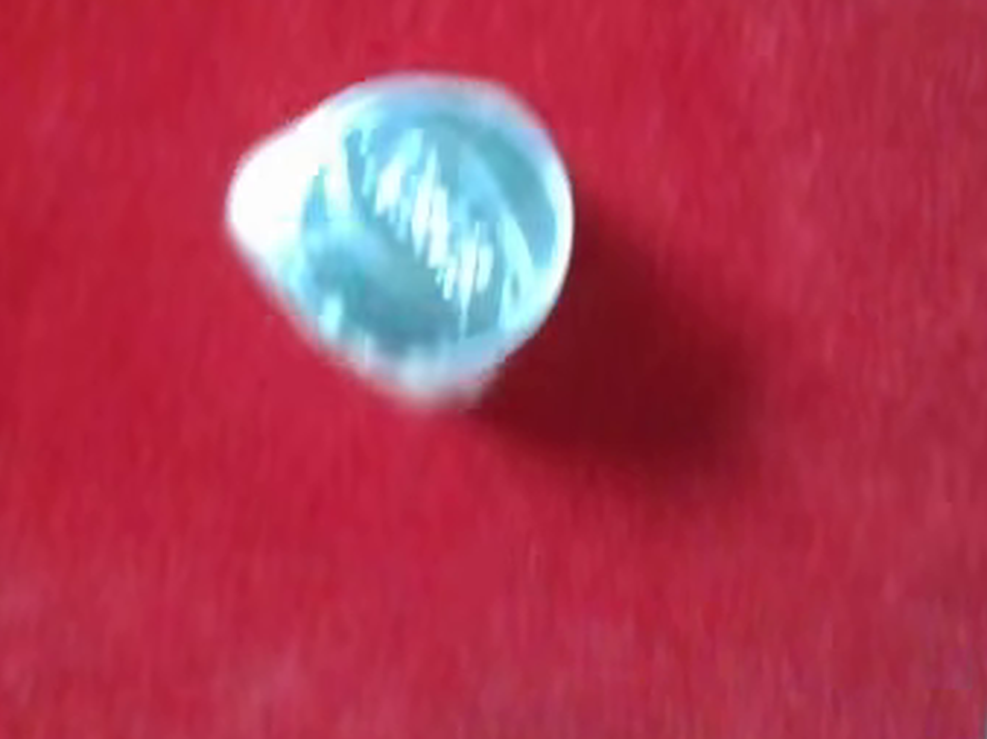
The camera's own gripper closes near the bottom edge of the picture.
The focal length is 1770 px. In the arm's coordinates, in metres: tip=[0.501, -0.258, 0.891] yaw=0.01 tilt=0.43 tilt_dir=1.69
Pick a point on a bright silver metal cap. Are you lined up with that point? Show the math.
Bright silver metal cap: at (398, 217)
Spot straight below the gripper: (310, 497)
Gap right in the picture ≈ 0.009 m
Gap up in the picture ≈ 0.038 m
Picture right, in the arm's axes = (cos(yaw), sin(yaw)) = (cos(0.01), sin(0.01)) = (1.000, 0.010)
Picture up, in the arm's axes = (-sin(yaw), cos(yaw)) = (-0.010, 1.000)
Move = gap right × picture right + gap up × picture up = 0.009 × (1.000, 0.010) + 0.038 × (-0.010, 1.000) = (0.009, 0.038) m
New position = tip + move = (0.501, -0.258) + (0.009, 0.038) = (0.510, -0.220) m
Length of the move = √(0.009² + 0.038²) = 0.039 m
Lined up (within 0.02 m)? 0.039 ≥ 0.02, so no
